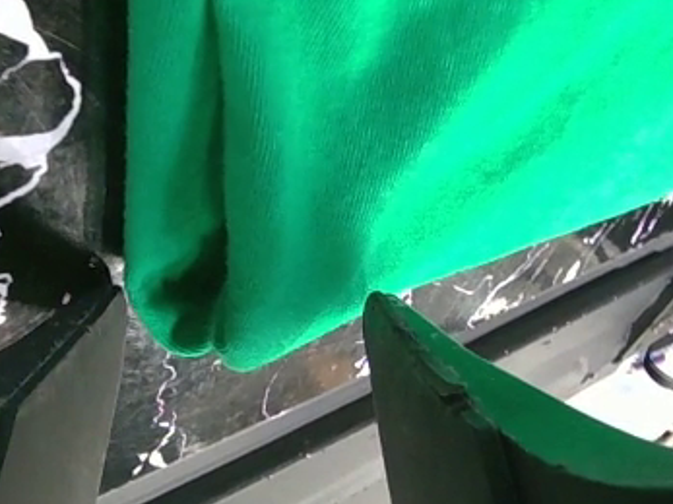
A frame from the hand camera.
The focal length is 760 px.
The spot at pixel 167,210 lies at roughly 0.123 m from the camera.
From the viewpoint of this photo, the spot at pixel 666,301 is 0.451 m away.
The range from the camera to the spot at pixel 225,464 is 0.263 m.
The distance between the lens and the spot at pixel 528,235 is 0.178 m.
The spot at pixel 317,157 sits 0.124 m from the camera.
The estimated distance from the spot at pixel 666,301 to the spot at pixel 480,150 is 0.347 m.
